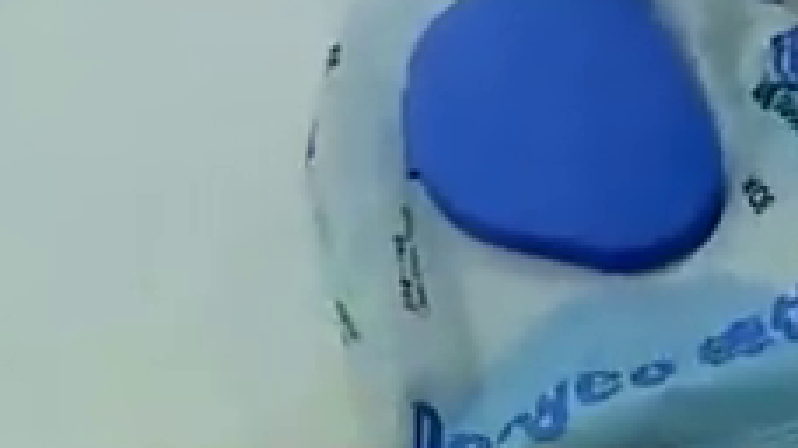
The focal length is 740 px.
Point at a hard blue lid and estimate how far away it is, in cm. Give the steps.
Position in the image: (561, 134)
Opposite edges: (443, 207), (683, 57)
Span in the image = √((683 - 443)² + (207 - 57)²) = 283 px
Physical span ≈ 7.1 cm
Distance from the camera = focal length · physical span / span in the image = 740 · 7.1 / 283 = 18.6 cm
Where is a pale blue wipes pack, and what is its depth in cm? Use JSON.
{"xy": [733, 369], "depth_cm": 11.2}
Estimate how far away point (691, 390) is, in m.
0.111
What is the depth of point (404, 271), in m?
0.160
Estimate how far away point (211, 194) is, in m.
0.231
